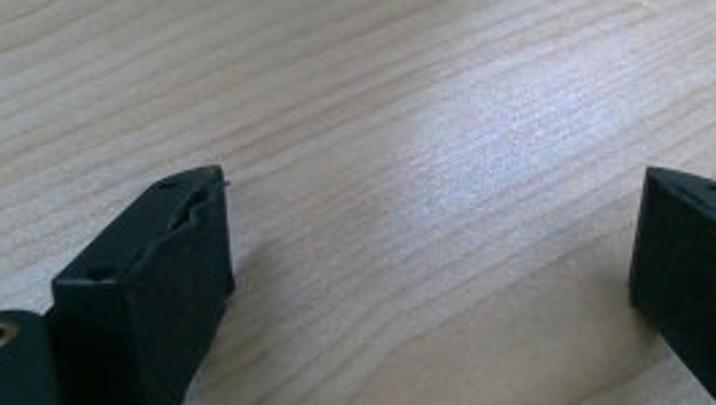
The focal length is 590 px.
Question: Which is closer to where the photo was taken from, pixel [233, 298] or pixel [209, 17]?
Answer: Pixel [233, 298]

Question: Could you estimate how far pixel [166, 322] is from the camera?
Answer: 3in

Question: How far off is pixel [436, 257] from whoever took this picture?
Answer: 4in

